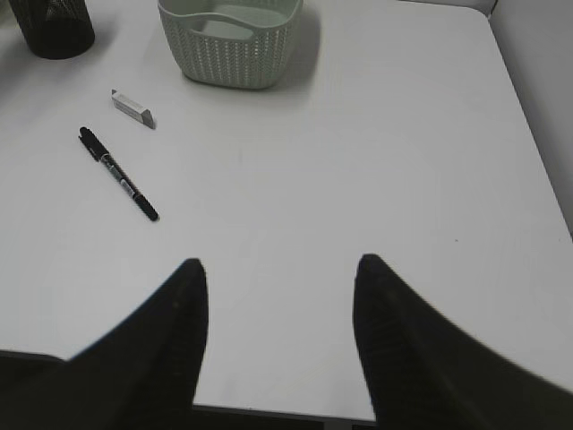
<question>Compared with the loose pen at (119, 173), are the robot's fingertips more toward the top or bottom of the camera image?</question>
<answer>Bottom</answer>
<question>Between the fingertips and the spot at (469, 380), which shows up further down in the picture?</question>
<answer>The spot at (469, 380)</answer>
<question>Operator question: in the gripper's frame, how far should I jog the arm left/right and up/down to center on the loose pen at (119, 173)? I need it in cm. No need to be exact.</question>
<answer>15 cm to the left; 8 cm down</answer>
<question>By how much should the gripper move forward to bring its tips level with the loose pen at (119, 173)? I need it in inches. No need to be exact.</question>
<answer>About 11 in</answer>
